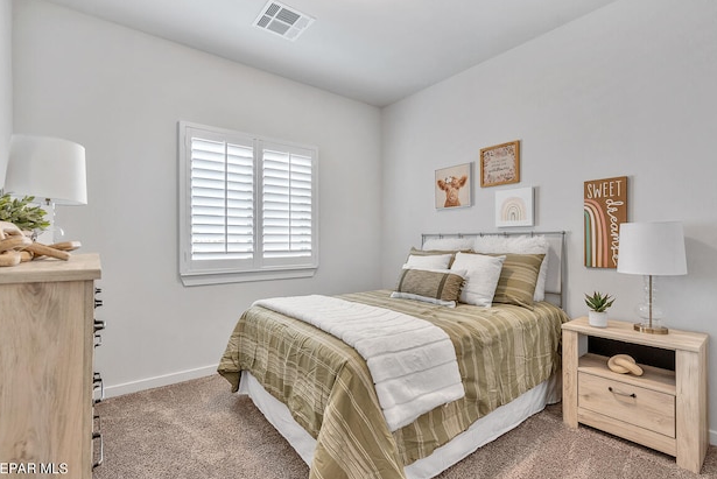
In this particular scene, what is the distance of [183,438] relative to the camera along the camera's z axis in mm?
2090

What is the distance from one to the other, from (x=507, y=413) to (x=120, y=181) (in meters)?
3.20

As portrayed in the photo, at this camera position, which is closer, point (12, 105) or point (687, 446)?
point (687, 446)

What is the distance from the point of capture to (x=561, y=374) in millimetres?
2583

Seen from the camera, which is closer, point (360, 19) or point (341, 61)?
point (360, 19)

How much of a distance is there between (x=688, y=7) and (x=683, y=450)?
8.42 ft

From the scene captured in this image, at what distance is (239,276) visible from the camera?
10.7 feet

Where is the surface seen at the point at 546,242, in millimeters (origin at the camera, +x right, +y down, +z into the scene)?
(1470, 29, 2728)

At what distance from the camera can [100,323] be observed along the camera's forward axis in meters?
1.27

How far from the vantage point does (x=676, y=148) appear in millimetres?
2183

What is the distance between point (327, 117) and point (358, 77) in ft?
1.82

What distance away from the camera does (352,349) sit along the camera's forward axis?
5.31 ft

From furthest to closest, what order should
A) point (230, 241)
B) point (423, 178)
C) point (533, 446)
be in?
point (423, 178)
point (230, 241)
point (533, 446)

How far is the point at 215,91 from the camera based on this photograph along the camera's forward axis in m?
3.13

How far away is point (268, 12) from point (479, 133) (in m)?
2.04

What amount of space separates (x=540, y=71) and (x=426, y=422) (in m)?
2.79

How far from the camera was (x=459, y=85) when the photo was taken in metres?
3.45

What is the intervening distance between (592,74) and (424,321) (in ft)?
7.25

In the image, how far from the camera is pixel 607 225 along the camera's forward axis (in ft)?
8.03

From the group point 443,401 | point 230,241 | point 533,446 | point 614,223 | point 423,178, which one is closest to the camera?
point 443,401

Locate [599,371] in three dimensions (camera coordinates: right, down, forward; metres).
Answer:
(1.49, 0.81, 2.15)

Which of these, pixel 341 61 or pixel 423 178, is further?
pixel 423 178

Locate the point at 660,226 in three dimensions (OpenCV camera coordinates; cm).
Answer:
(170, -7, 197)
